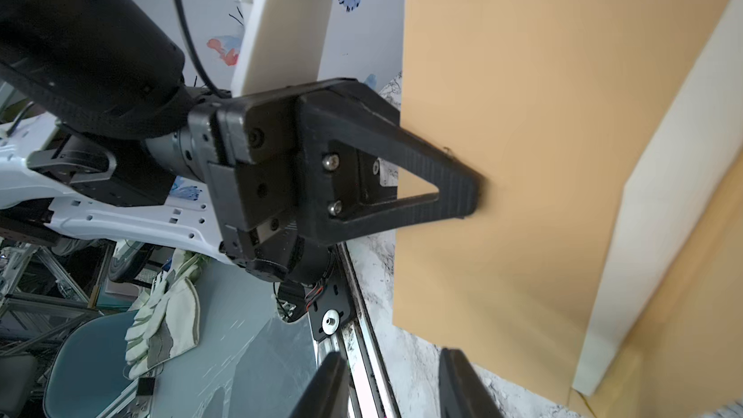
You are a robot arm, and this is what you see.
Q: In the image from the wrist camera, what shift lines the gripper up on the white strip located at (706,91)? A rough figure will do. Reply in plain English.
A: That's 7 cm to the right and 8 cm up.
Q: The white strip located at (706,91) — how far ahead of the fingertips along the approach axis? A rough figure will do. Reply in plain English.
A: Estimated 1 cm.
